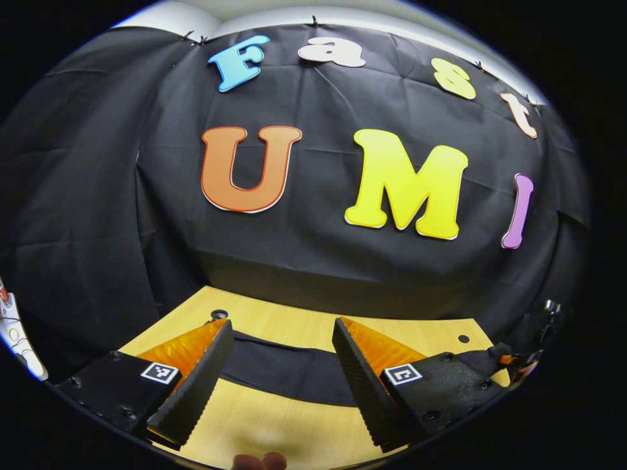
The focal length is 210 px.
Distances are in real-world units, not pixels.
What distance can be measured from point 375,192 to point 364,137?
180 millimetres

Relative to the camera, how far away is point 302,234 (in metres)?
0.58

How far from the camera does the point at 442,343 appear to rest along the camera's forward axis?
502mm

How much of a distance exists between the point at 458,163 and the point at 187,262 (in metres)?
0.99

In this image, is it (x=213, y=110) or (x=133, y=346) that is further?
(x=213, y=110)

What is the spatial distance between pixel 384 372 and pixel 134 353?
0.59m

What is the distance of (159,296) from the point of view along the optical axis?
0.67 meters

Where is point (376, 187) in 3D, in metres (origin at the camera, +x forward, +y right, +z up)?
(0.535, 0.172, 0.146)

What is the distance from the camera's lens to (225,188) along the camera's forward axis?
1.886 feet

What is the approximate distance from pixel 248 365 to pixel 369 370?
0.45m

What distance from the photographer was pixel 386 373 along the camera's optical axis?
6.9 centimetres

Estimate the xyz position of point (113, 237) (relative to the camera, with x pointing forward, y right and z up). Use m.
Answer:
(0.488, -0.702, -0.004)

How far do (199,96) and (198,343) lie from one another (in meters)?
0.86

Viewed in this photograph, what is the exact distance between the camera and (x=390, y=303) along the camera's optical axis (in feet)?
2.01

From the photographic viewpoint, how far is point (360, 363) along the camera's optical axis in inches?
3.39

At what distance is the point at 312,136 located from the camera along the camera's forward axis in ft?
1.74

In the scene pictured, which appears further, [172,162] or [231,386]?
[172,162]

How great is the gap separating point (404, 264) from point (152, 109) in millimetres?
1094

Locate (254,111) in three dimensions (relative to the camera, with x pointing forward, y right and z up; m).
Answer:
(0.535, -0.173, 0.449)

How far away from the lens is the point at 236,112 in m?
0.54
